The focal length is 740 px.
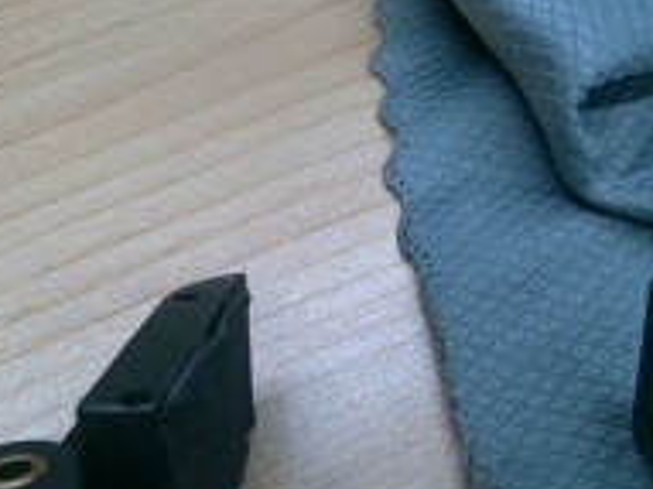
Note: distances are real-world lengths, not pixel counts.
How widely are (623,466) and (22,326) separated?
0.299 feet

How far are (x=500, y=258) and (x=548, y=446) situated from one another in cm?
3.2

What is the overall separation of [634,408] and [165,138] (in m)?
0.093

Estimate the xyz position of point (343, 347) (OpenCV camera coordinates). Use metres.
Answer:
(0.003, 0.016, 0.113)

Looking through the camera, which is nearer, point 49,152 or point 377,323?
point 377,323

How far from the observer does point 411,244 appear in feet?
0.403

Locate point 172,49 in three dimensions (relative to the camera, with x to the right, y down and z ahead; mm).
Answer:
(-30, -39, 153)

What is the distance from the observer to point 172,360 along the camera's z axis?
0.073 m

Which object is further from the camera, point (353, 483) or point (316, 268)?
point (316, 268)

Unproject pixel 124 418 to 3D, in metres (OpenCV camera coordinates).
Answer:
(-0.017, 0.015, 0.065)

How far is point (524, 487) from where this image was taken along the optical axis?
99mm

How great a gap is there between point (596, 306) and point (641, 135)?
0.039 m

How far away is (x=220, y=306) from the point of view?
8.7cm

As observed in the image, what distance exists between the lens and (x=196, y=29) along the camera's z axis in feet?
0.511

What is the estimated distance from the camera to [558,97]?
12.3 centimetres

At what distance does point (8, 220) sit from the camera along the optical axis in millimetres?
130

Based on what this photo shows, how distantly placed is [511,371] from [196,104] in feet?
0.253

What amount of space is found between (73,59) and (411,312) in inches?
3.40

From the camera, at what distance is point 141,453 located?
0.065 metres

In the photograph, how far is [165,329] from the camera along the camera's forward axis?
0.266 ft
